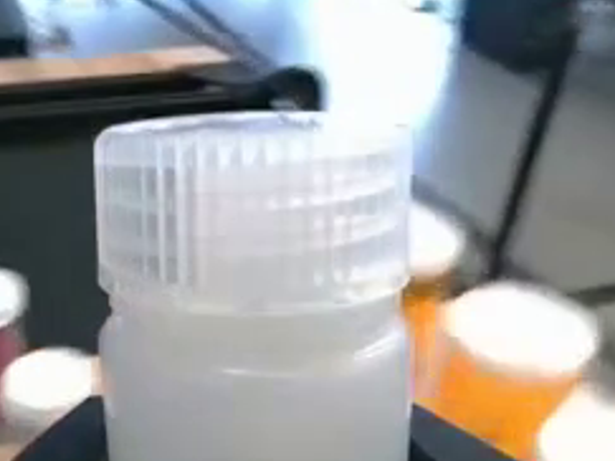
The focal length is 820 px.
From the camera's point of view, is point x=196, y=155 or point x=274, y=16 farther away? point x=274, y=16
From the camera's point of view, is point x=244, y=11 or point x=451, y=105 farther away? point x=244, y=11
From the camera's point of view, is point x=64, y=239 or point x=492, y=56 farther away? point x=492, y=56
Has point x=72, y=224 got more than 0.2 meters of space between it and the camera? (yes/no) Yes
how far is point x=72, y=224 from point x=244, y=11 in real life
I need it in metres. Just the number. 3.03
